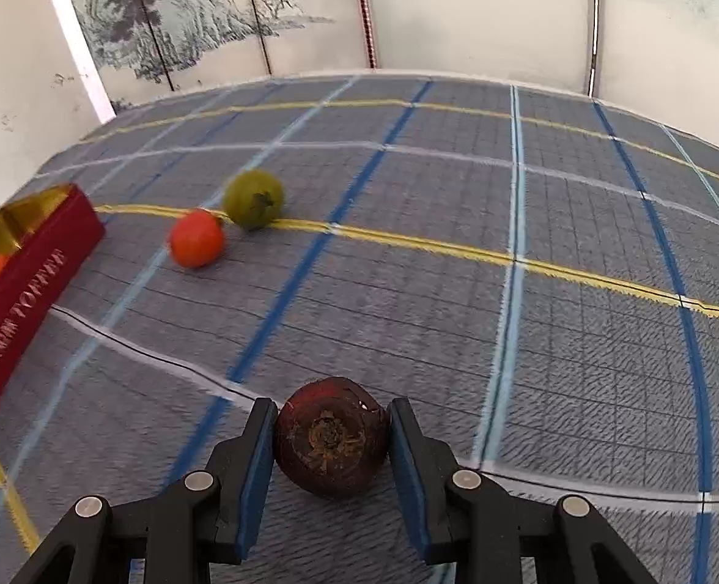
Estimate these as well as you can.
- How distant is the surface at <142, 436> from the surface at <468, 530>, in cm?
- That's roughly 13.8 centimeters.
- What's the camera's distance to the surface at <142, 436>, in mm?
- Roughly 135 millimeters from the viewpoint.
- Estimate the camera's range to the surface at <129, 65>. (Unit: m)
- Its depth is about 1.204 meters.
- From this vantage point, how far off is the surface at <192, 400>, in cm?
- Maybe 14.7 centimeters.
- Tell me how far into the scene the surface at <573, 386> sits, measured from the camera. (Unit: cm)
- Around 13.4 centimeters.
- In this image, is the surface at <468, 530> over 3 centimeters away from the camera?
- Yes
